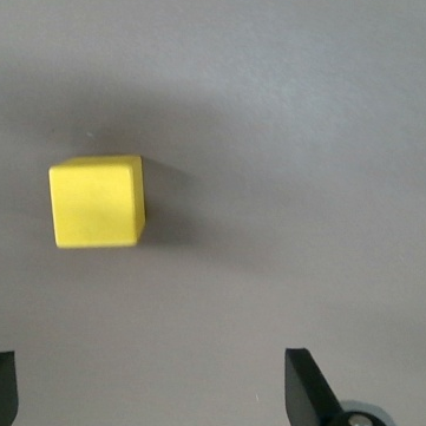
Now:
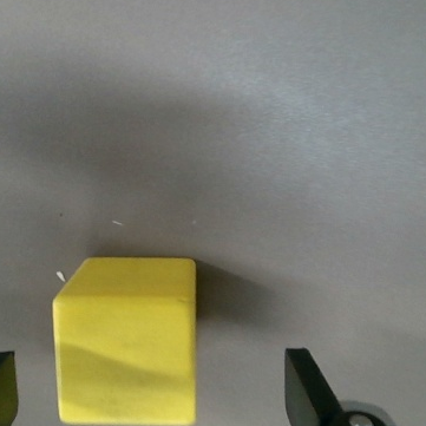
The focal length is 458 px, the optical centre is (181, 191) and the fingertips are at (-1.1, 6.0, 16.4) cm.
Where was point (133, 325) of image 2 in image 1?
[100, 183]
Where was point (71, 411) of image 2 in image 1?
[62, 238]
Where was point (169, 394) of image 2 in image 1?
[121, 225]
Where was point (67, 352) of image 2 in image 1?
[59, 202]
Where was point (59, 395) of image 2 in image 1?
[55, 230]
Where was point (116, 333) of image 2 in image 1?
[89, 189]
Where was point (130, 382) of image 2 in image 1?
[97, 219]
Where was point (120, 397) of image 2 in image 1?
[92, 228]
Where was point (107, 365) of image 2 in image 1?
[84, 209]
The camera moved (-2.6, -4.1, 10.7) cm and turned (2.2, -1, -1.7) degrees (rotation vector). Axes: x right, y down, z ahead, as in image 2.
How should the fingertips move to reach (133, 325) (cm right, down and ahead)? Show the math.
Same point in image 1: (100, 183)
Lens distortion: small
With the camera's turn undone = (100, 183) rotated by (-2.2, 1, 1.7) degrees = (108, 198)
Parallax in y = 198 − 325 = -127 px
Pixels from centre = 198 − 191 = 7 px
Depth = (focal length × move down − pixels from centre × move ahead) ÷ parallax = (458 × (-4.1) − 7 × 10.7) ÷ (-127) = (-1877.8 − 74.9) ÷ (-127) = -1952.7 ÷ (-127) = 15.4 cm
Right of the camera = (x − centre x) × depth ÷ focal length = (133 − 181) × 15.4 ÷ 458 = -1.6 cm
Down from the camera = (y − centre y) × depth ÷ focal length = (325 − 191) × 15.4 ÷ 458 = 4.5 cm
From the fingertips = (right, down, depth) − fingertips = (-1.6, 4.5, 15.4) − (-1.1, 6.0, 16.4) = (-0.5, -1.5, -1.0) cm
Between the fingers? maybe
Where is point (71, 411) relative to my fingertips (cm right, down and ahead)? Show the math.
Same point in image 1: (62, 238)
Lens distortion: small
With the camera's turn undone = (62, 238) rotated by (-2.2, 1, 1.7) degrees = (68, 252)
Parallax in y = 252 − 411 = -159 px
Pixels from centre = 252 − 191 = 61 px
Depth = (focal length × move down − pixels from centre × move ahead) ÷ parallax = (458 × (-4.1) − 61 × 10.7) ÷ (-159) = (-1877.8 − 652.7) ÷ (-159) = -2530.5 ÷ (-159) = 15.9 cm
Right of the camera = (x − centre x) × depth ÷ focal length = (71 − 181) × 15.9 ÷ 458 = -3.8 cm
Down from the camera = (y − centre y) × depth ÷ focal length = (411 − 191) × 15.9 ÷ 458 = 7.6 cm
From the fingertips = (right, down, depth) − fingertips = (-3.8, 7.6, 15.9) − (-1.1, 6.0, 16.4) = (-2.7, 1.6, -0.5) cm
Between the fingers? maybe
